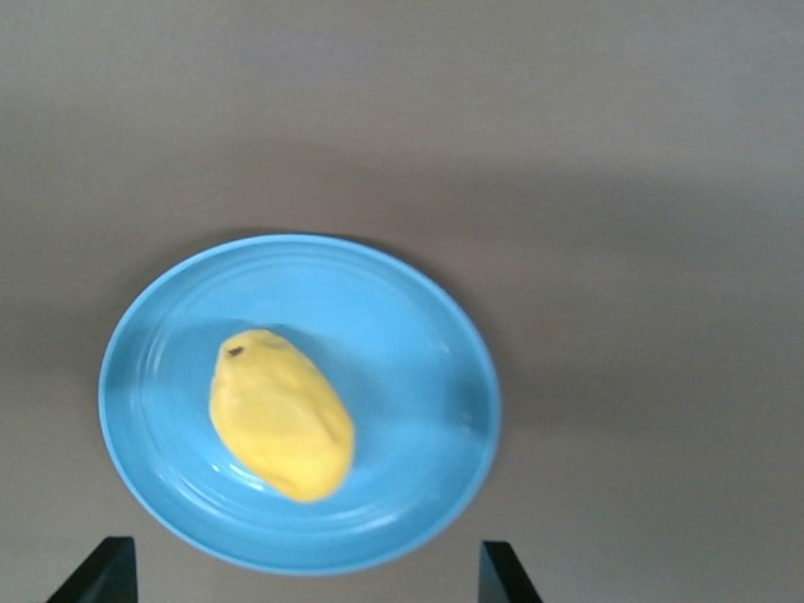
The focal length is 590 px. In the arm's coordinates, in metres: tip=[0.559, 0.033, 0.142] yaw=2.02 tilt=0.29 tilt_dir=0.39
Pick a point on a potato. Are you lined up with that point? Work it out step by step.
Potato: at (280, 414)
Going straight down, the gripper lands at: (330, 354)
Error right in the image ≈ -0.020 m
Error up in the image ≈ -0.008 m
Image right, in the arm's axes = (cos(yaw), sin(yaw)) = (cos(2.02), sin(2.02)) = (-0.434, 0.901)
Image up, in the arm's axes = (-sin(yaw), cos(yaw)) = (-0.901, -0.434)
Move = error right × image right + error up × image up = -0.020 × (-0.434, 0.901) + (-0.008) × (-0.901, -0.434) = (0.016, -0.015) m
Goal = tip + move = (0.559, 0.033) + (0.016, -0.015) = (0.575, 0.018) m
Distance to move = √(0.016² + (-0.015)²) = 0.022 m
Lined up (within 0.02 m)? 0.022 ≥ 0.02, so no
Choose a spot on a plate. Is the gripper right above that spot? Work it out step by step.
Plate: at (423, 369)
Going straight down, the gripper lands at: (330, 354)
Error right in the image ≈ 0.046 m
Error up in the image ≈ -0.008 m
Image right, in the arm's axes = (cos(yaw), sin(yaw)) = (cos(2.02), sin(2.02)) = (-0.434, 0.901)
Image up, in the arm's axes = (-sin(yaw), cos(yaw)) = (-0.901, -0.434)
Move = error right × image right + error up × image up = 0.046 × (-0.434, 0.901) + (-0.008) × (-0.901, -0.434) = (-0.013, 0.045) m
Goal = tip + move = (0.559, 0.033) + (-0.013, 0.045) = (0.546, 0.078) m
Distance to move = √((-0.013)² + 0.045²) = 0.047 m
Lined up (within 0.02 m)? 0.047 ≥ 0.02, so no
